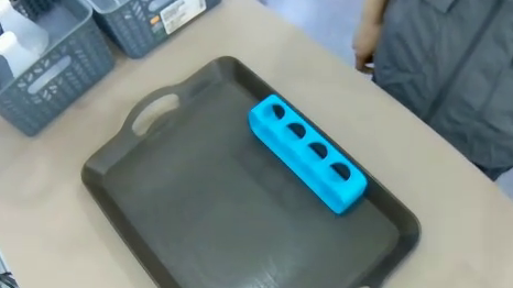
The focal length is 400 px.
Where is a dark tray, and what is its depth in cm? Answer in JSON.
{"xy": [254, 262], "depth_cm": 48.5}
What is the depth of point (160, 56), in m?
0.630
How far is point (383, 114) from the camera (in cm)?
55.1
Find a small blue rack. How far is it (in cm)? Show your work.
Pixel: (304, 150)
Endpoints: (258, 105), (356, 199)
Size in the image = sqrt((356 - 258)^2 + (199 - 105)^2) = 136 px
Physical size ≈ 17.1 cm
Distance from the camera = focal length * physical size / size in the image = 400 * 17.1 / 136 = 50.3 cm
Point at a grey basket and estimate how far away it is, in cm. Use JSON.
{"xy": [30, 99], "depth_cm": 53.3}
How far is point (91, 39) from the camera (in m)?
0.545
